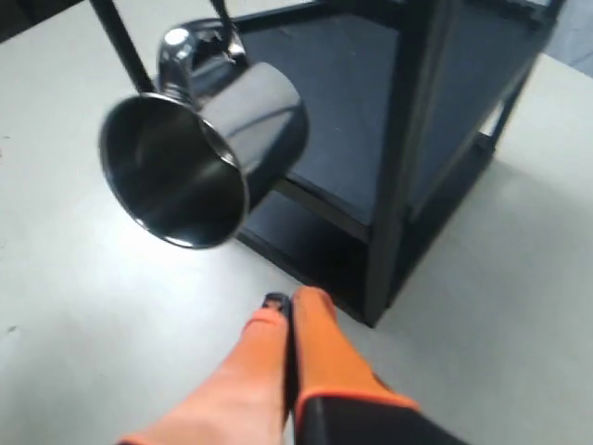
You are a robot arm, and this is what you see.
I want to know how far the surface at (590, 276) is from the camera.
1: 28.8 cm
2: 40.9 cm
2: 40.9 cm
How far away does the surface at (574, 143) sit from the point where this was shot?
1: 70.1 cm
2: 48.7 cm
2: 48.7 cm
Need to know how much deeper the surface at (448, 289) is than the surface at (309, 423).
1: 63.0 cm
2: 35.1 cm
3: 203.3 cm
4: 113.2 cm
2: 35.1 cm
What is the distance between the surface at (266, 133) and the surface at (448, 289), measured point to point?
1: 28.1 cm
2: 43.7 cm
1: 28.1 cm
If I'm looking through this camera, how far away is the surface at (266, 133)?
1: 21.0 cm
2: 13.3 cm
1: 21.0 cm
